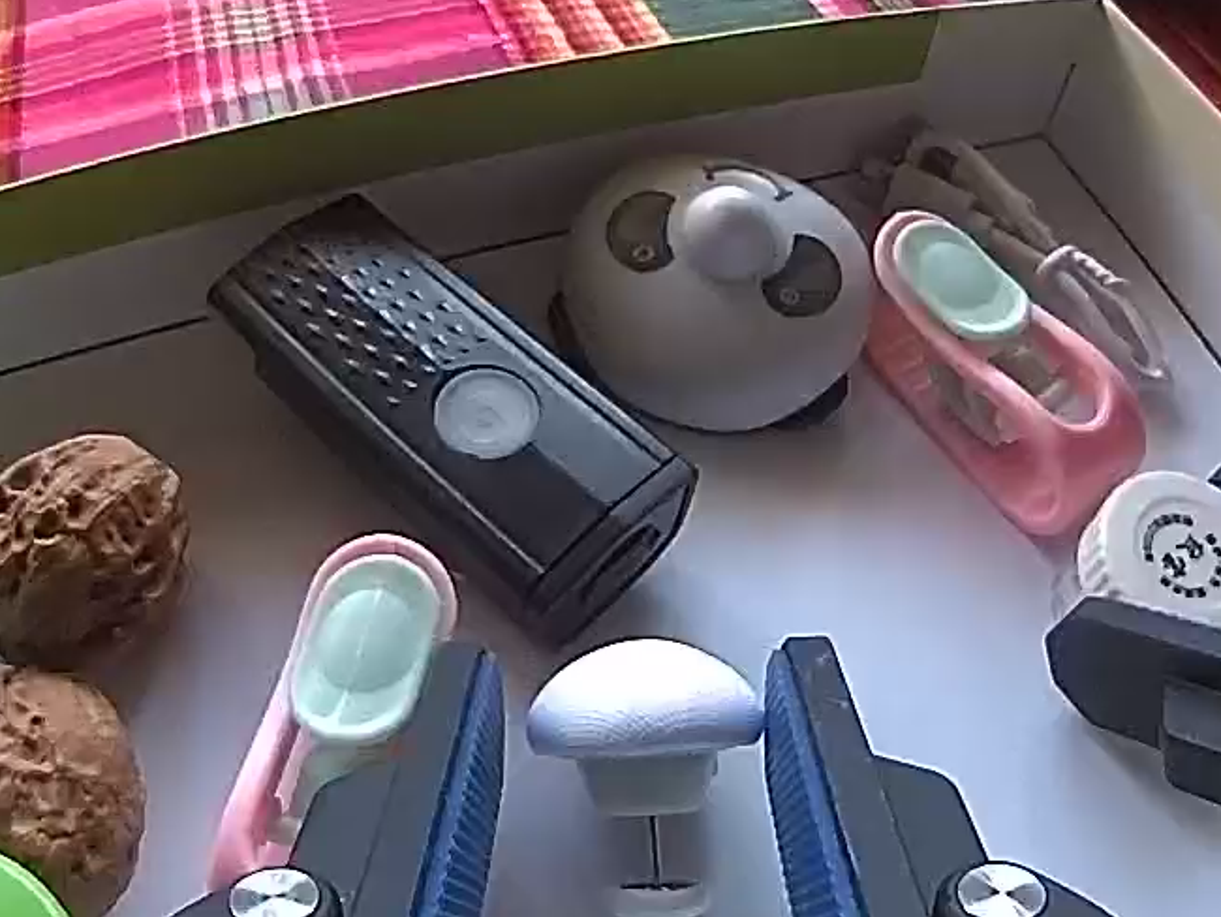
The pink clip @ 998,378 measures 1.0 inches across.
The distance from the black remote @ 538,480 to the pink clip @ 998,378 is 2.5 inches.
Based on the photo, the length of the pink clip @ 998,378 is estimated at 1.9 inches.
